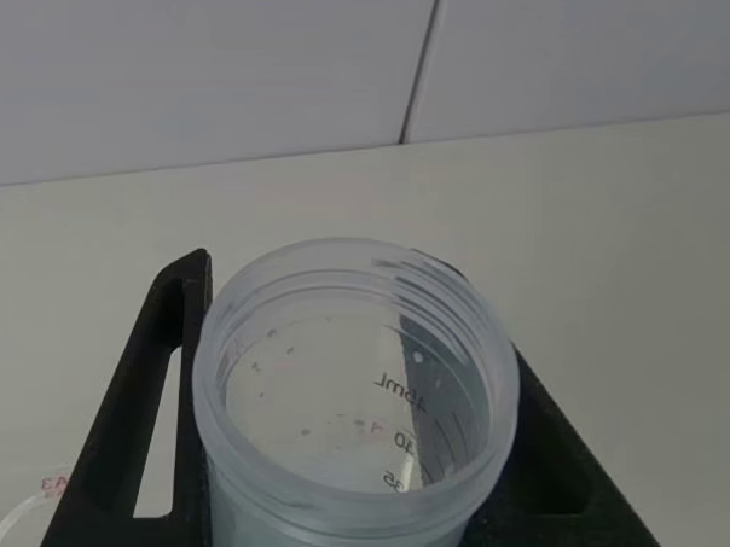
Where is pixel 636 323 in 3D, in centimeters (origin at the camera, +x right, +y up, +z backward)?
(10.7, -2.0, -33.2)

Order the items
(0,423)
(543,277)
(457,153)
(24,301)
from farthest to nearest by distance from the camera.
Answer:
(457,153) > (543,277) > (24,301) > (0,423)

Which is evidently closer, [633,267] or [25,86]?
[25,86]

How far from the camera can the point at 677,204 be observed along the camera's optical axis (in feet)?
1.278

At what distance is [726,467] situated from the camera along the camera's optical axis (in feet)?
0.951

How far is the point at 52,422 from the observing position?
251 millimetres

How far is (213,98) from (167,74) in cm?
2.4

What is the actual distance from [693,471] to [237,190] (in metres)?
0.208

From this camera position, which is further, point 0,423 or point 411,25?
point 411,25

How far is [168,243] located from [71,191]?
5.3 cm

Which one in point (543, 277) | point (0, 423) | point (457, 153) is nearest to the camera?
point (0, 423)

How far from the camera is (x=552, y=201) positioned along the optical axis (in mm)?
377

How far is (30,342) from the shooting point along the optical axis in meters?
0.270

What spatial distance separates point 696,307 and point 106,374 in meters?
0.241

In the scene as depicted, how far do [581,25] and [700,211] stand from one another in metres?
0.102

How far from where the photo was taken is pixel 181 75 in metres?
0.319

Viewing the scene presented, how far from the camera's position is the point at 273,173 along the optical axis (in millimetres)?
357

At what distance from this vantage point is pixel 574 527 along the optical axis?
79 millimetres

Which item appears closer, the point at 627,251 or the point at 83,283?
the point at 83,283

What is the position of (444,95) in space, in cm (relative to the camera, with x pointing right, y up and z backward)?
(3.6, 8.4, -38.3)

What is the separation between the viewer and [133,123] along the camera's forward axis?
0.326m

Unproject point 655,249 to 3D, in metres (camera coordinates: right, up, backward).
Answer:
(0.125, 0.010, -0.365)

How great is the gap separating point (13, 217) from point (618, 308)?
252mm
